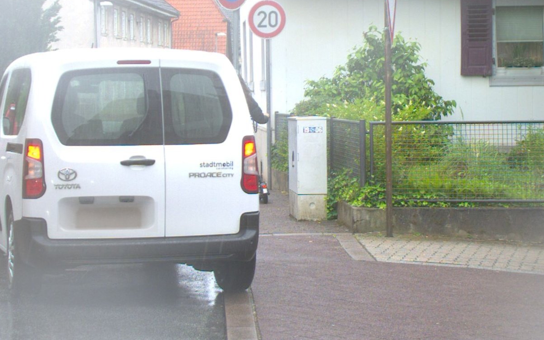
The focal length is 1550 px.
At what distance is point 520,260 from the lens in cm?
1375

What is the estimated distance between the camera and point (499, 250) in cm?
1455

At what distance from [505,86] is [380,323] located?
48.9ft

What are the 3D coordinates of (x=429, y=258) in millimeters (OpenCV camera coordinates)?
(1395, 778, 13770)

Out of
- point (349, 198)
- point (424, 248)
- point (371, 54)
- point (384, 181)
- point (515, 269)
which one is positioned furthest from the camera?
point (371, 54)

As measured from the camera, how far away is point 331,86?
24058 millimetres

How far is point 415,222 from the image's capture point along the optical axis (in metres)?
15.2

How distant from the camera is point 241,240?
10.8 m

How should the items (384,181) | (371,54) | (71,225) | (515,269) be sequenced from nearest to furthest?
(71,225), (515,269), (384,181), (371,54)

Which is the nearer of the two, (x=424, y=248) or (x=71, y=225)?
(x=71, y=225)

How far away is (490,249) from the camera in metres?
14.5

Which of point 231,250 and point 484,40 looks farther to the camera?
point 484,40

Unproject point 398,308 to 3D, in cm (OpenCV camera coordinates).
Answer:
(90, 97, 1103)

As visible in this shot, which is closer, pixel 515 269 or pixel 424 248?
pixel 515 269

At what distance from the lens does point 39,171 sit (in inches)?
412

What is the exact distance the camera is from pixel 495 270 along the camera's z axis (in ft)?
43.6

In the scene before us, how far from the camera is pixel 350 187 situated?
16713 mm

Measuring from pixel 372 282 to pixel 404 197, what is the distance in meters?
3.04

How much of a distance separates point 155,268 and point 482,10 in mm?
15023

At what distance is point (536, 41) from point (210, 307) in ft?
50.4

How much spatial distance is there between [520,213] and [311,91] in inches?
390

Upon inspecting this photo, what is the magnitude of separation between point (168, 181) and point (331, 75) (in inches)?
558

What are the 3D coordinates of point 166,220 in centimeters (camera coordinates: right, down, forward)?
(-72, 35, 1061)
